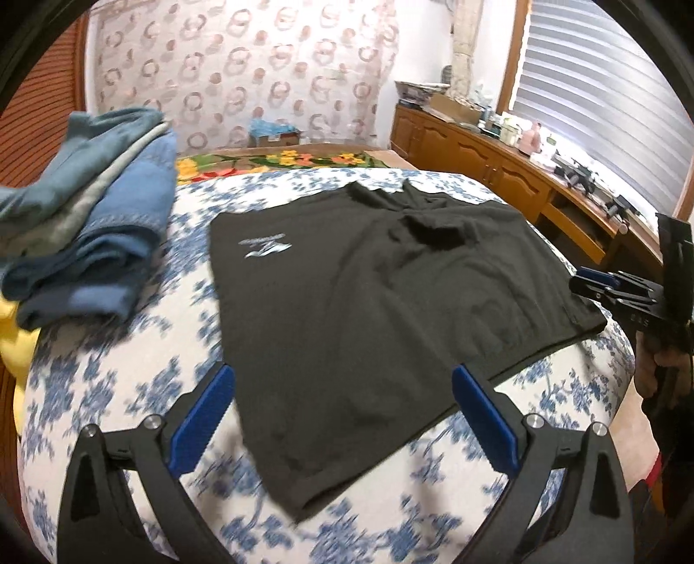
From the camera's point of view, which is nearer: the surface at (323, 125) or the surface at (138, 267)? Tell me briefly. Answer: Going with the surface at (138, 267).
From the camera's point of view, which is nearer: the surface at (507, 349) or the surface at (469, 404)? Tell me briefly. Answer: Going with the surface at (469, 404).
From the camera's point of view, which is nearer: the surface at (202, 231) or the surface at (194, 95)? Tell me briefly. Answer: Going with the surface at (202, 231).
